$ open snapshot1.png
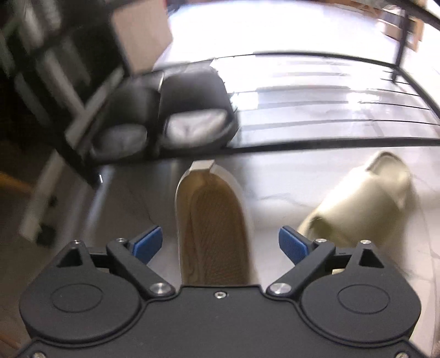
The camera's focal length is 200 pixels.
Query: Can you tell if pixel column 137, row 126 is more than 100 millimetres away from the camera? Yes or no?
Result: yes
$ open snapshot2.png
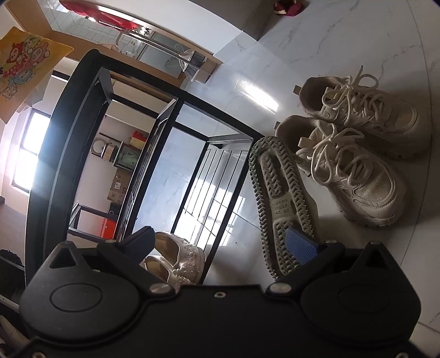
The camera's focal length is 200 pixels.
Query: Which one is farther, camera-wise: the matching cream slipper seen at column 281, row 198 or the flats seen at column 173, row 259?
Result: flats
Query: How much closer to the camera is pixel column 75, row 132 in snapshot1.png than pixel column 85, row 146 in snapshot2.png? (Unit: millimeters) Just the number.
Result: 193
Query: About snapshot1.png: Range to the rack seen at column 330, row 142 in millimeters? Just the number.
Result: 246
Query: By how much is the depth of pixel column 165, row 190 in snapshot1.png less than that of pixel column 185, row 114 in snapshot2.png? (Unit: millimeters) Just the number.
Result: 1220
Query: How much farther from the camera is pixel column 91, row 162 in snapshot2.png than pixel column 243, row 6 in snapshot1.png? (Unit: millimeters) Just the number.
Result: 1420
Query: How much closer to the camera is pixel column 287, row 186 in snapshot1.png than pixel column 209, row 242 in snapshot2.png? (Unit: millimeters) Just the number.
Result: 313
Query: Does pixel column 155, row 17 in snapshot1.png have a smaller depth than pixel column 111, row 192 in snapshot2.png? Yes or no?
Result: yes
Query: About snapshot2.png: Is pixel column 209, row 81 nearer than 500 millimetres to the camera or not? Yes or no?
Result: no
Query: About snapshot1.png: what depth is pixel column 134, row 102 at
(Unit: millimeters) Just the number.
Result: 260
